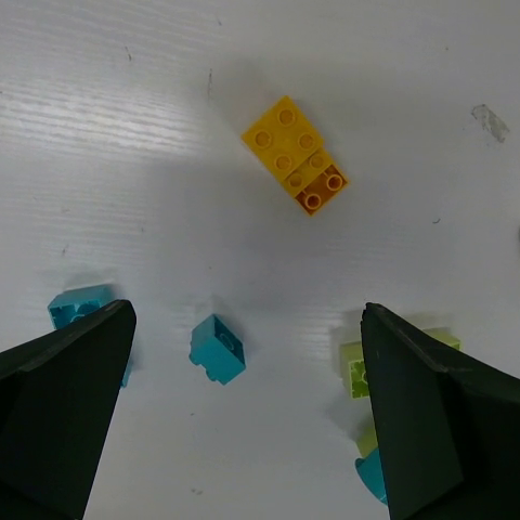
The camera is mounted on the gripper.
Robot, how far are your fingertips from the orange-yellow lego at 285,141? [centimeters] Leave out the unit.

10.6

